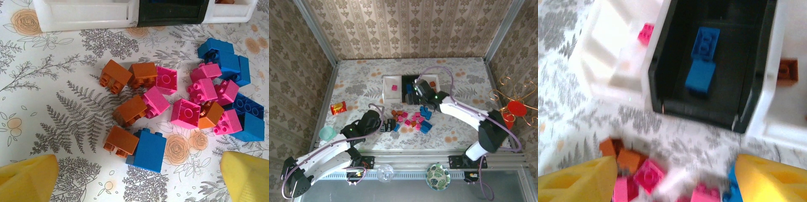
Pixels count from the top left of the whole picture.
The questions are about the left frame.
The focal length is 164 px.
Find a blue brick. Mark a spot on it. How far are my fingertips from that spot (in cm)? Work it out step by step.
Where the fingertips would meet: pixel (139, 161), depth ≈ 9.4 cm
Blue brick: pixel (149, 149), depth ≈ 17.8 cm
Ahead = object depth - fingertip depth = 17.8 - 9.4 = 8.4 cm
Right of the fingertips ≈ 1.3 cm
Down from the fingertips ≈ 1.8 cm
Distance = √(ahead² + right² + down²) = √(8.4² + 1.3² + 1.8²) = 8.7 cm
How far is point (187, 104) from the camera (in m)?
0.223
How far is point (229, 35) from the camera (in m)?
0.330
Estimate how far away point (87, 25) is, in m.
0.198
